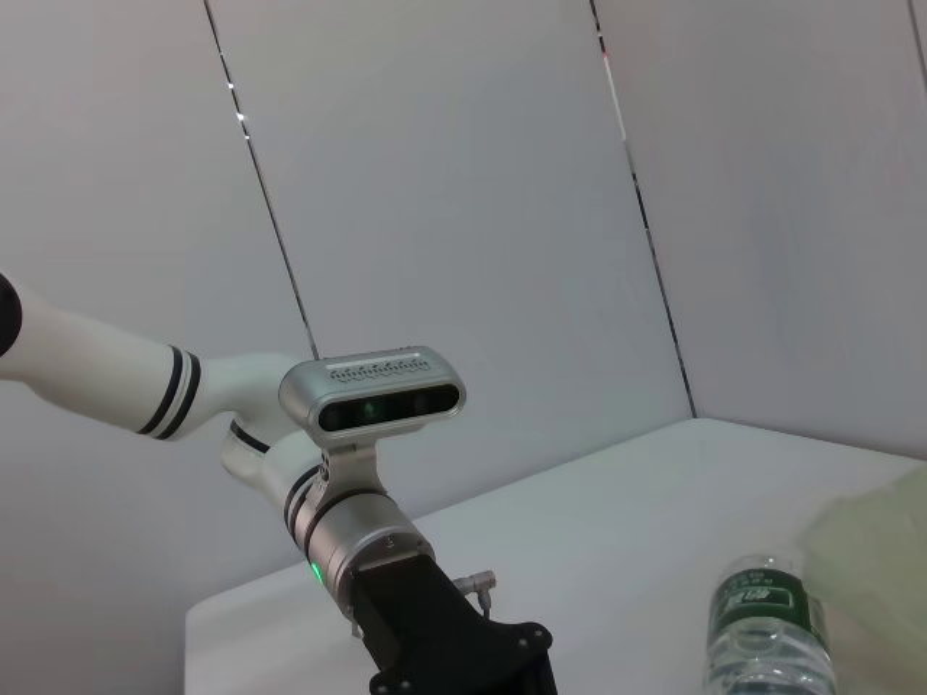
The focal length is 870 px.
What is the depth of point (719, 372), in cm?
96.4
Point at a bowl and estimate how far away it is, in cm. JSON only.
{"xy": [875, 566], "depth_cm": 49.5}
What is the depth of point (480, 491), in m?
0.97
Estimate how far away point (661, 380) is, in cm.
101.9
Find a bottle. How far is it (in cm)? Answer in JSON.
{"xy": [765, 633], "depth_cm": 41.0}
